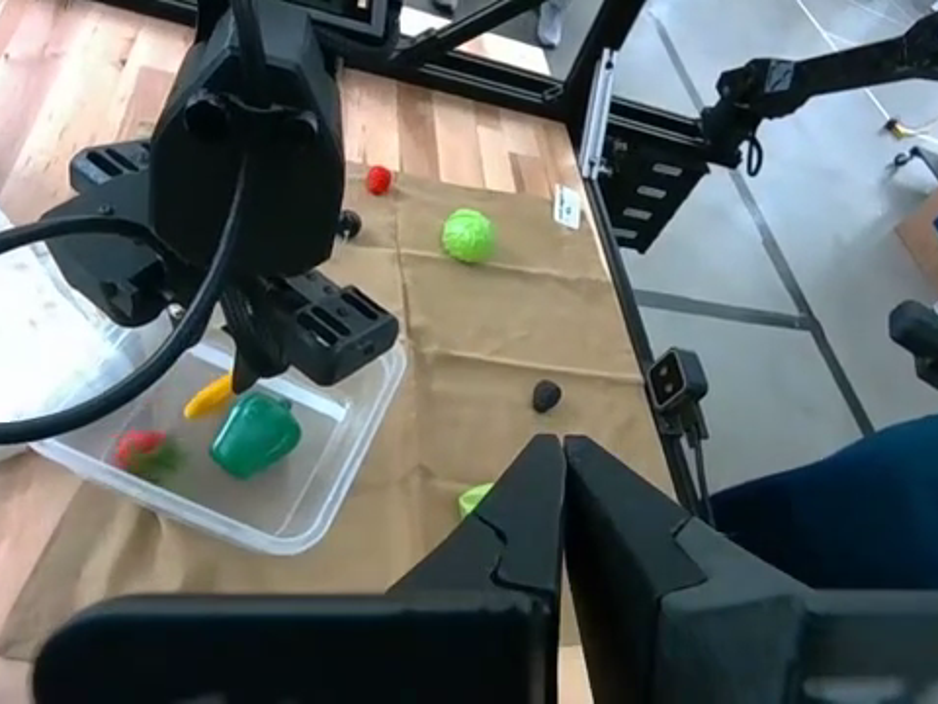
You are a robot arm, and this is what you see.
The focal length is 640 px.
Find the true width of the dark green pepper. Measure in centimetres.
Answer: 4.2
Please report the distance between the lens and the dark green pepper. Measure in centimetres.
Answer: 39.6
